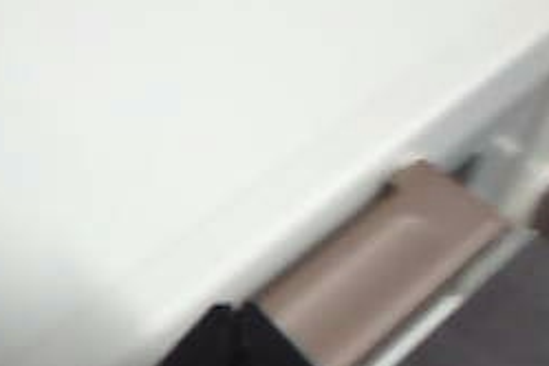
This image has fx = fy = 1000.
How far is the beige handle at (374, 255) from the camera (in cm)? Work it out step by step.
Real size: about 2.5 cm
Endpoints: (346, 224), (422, 308)
Size in the image = sqrt((422 - 346)^2 + (308 - 224)^2) = 113 px
Distance from the camera = focal length * real size / size in the image = 1000 * 2.5 / 113 = 22.1 cm
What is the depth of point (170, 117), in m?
0.232
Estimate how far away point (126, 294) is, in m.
0.200
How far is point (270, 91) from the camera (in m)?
0.239
